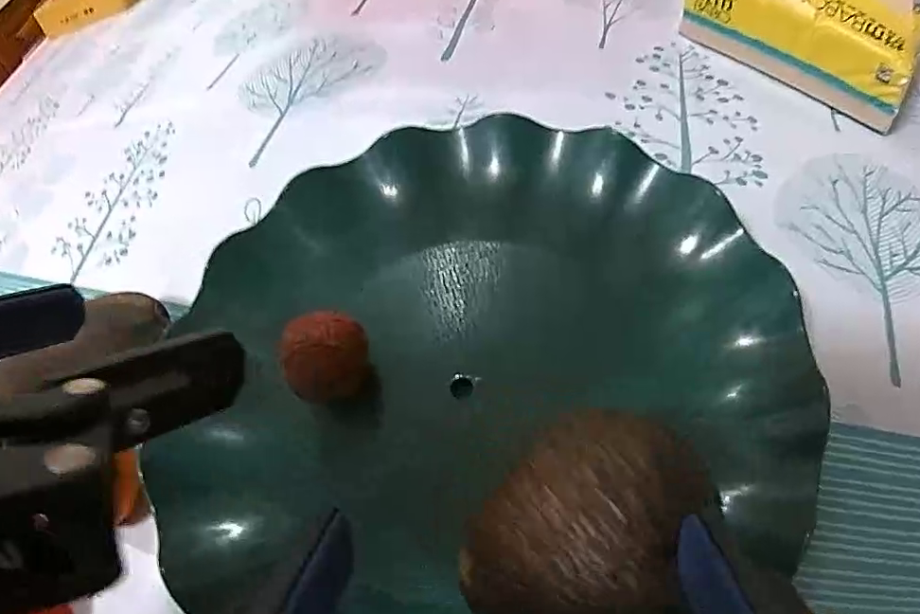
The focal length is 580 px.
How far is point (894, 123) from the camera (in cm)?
25.7
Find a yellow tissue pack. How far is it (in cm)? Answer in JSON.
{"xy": [806, 22], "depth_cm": 23.4}
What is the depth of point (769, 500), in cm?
16.1
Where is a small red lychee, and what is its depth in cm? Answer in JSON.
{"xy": [324, 356], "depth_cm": 18.6}
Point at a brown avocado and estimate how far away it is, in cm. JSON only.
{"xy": [580, 534], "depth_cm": 12.7}
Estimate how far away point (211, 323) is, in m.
0.21
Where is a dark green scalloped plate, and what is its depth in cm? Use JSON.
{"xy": [513, 204], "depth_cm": 23.4}
